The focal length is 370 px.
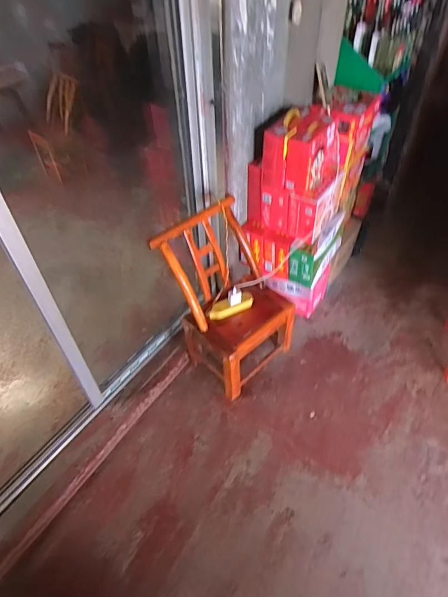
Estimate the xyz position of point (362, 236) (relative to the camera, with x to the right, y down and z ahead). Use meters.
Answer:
(0.715, -0.319, 1.918)

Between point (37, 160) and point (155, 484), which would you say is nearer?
point (155, 484)

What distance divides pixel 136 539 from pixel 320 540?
60.3 centimetres

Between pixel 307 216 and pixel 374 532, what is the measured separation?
1.09m

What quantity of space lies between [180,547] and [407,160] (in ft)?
6.92

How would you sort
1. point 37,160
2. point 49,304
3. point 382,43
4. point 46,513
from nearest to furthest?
point 49,304 → point 46,513 → point 382,43 → point 37,160

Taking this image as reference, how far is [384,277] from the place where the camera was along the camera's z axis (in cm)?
189.8

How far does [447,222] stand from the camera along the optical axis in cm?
217.4

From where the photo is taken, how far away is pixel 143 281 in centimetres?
218.7

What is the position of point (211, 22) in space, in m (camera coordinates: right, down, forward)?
(-0.034, -0.744, 1.003)

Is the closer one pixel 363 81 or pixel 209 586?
pixel 209 586

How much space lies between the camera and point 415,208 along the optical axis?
2.28 meters

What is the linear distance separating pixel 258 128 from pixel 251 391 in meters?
1.02

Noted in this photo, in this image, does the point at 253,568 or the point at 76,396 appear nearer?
the point at 253,568

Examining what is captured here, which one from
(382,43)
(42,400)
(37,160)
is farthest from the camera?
(37,160)

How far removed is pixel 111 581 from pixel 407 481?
1.04 meters

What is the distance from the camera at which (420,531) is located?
1.19m

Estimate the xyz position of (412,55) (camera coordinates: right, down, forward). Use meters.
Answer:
(0.843, -1.087, 1.663)

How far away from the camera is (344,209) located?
65.42 inches

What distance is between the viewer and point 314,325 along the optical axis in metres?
1.75

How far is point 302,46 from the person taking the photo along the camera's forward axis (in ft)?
4.14

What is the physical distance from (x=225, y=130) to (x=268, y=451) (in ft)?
3.75

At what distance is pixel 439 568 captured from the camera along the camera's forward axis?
3.682ft
